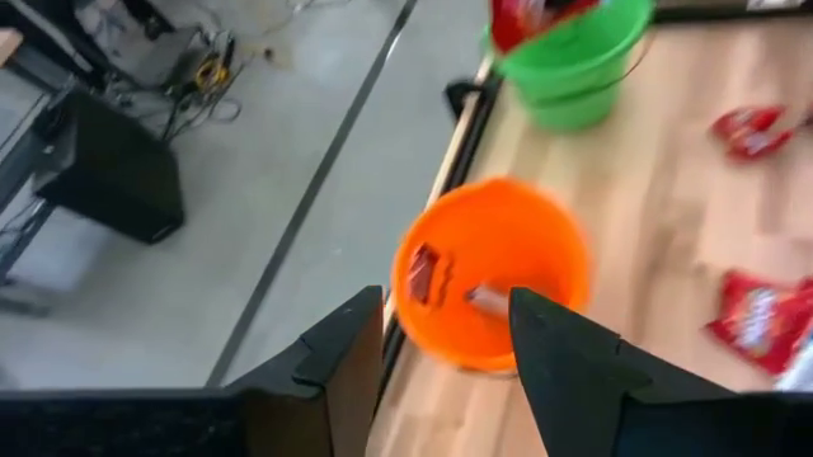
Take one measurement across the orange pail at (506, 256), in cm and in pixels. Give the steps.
Physical size ≈ 16.6 cm
Edges: (414, 342), (560, 207)
Size in pixels = sqrt((560 - 414)^2 + (342 - 207)^2) = 199 px
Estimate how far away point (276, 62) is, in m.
2.50
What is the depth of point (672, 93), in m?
0.50
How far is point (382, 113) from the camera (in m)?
1.94
